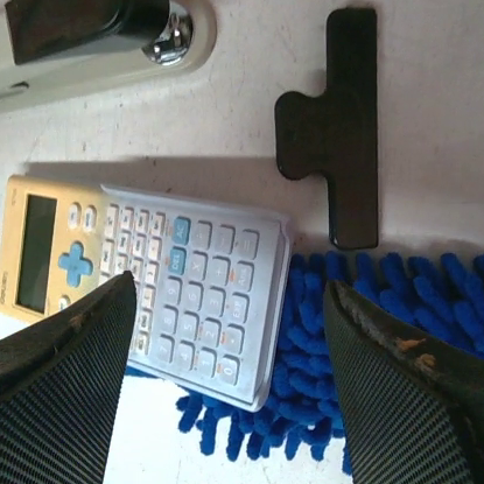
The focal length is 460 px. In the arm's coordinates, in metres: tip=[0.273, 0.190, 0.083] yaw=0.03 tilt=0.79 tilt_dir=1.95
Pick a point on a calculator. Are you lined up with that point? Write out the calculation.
Calculator: at (208, 262)
Where the gripper would land if lowered straight down: (259, 265)
Offset right in the image ~ -0.023 m
Offset up in the image ~ -0.002 m
Image right, in the arm's axes = (cos(yaw), sin(yaw)) = (cos(0.03), sin(0.03)) = (1.000, 0.030)
Image up, in the arm's axes = (-sin(yaw), cos(yaw)) = (-0.030, 1.000)
Move = offset right * image right + offset up * image up = -0.023 * (1.000, 0.030) + (-0.002) * (-0.030, 1.000) = (-0.023, -0.003) m
Target = tip + move = (0.273, 0.190) + (-0.023, -0.003) = (0.250, 0.187) m
Distance to move = sqrt((-0.023)**2 + (-0.003)**2) = 0.023 m
Lined up (within 0.02 m)? 0.023 >= 0.02, so no
